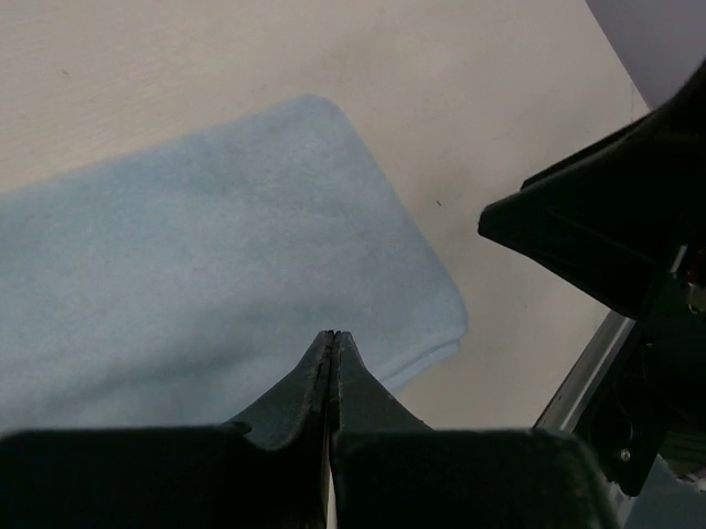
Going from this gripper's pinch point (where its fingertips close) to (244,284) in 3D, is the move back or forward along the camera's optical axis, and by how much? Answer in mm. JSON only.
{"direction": "forward", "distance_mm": 79}

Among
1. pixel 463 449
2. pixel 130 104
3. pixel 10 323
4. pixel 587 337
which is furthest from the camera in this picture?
pixel 587 337

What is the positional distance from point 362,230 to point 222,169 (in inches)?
3.47

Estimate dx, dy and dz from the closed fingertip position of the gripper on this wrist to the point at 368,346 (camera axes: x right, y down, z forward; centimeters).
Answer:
(1.3, 2.2, 10.5)

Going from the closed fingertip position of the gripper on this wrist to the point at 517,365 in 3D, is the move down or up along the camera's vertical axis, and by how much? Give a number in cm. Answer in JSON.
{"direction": "down", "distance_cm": 4.4}

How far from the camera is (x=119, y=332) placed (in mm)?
198

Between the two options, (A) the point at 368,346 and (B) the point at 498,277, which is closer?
(A) the point at 368,346

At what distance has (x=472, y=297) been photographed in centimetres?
29.4

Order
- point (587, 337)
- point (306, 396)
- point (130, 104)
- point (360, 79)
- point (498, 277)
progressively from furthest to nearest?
point (587, 337) → point (498, 277) → point (360, 79) → point (130, 104) → point (306, 396)

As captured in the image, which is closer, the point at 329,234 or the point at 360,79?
the point at 329,234

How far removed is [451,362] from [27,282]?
9.07 inches

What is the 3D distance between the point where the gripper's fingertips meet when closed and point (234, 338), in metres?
0.09

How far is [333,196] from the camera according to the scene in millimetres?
260

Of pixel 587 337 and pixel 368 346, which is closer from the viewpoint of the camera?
pixel 368 346

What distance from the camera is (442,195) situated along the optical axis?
0.30 metres

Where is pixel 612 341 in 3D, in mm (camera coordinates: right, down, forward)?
(205, 59, 346)

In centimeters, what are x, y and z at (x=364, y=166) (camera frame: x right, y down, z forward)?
(0.3, -6.4, 27.4)

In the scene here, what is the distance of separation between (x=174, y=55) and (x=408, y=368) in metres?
0.22

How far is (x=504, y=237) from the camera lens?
0.20 meters

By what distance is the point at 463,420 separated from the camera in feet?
0.90

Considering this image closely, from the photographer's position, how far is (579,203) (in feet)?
0.54

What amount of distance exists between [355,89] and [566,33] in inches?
10.00

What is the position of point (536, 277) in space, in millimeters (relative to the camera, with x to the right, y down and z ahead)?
(134, 7, 325)

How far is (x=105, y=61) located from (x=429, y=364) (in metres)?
0.25

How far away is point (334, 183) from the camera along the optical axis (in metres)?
0.26

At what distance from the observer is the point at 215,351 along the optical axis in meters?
0.21

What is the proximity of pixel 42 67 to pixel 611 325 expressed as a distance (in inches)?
16.32
